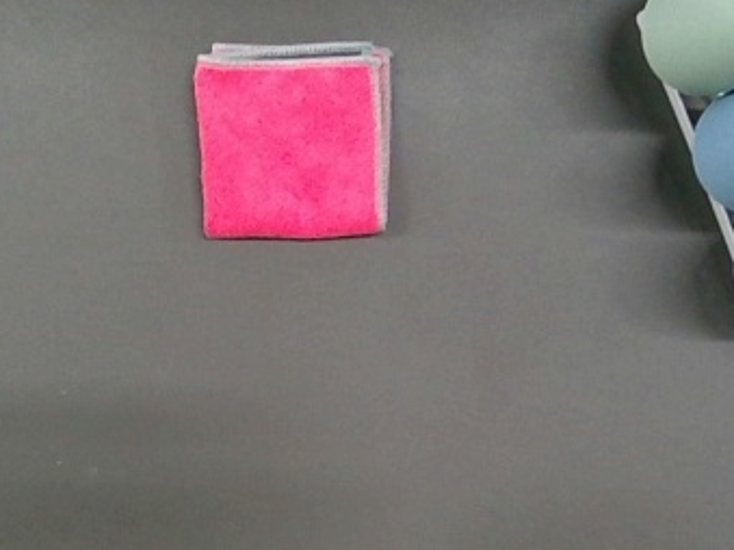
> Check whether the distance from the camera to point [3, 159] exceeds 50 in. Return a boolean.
false
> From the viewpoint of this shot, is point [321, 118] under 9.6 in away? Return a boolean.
false
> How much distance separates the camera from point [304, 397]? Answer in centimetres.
58.5 cm
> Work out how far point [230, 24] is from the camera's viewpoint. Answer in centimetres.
55.7 cm
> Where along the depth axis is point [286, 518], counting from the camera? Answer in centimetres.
59.5 cm
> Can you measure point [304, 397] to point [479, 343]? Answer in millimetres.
128 mm
